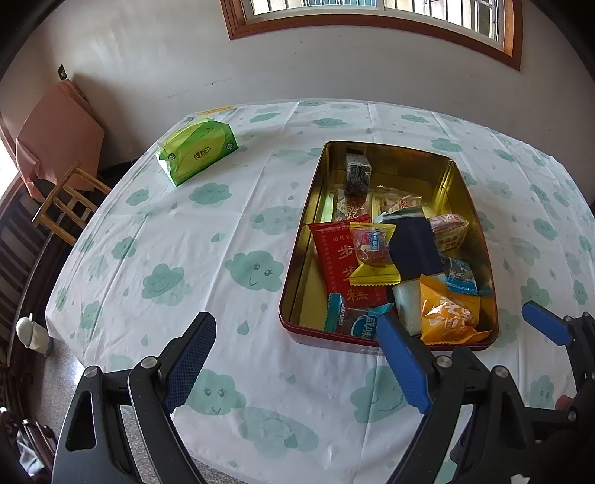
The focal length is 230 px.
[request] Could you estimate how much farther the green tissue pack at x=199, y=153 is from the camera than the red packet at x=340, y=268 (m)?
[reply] roughly 0.137 m
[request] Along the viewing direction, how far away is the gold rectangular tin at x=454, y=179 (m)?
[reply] roughly 0.226 m
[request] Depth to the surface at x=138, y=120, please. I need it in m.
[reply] roughly 1.251 m
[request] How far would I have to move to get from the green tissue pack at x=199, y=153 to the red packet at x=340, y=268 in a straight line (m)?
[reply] roughly 0.300 m
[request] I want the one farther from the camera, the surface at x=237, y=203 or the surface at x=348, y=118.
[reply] the surface at x=348, y=118
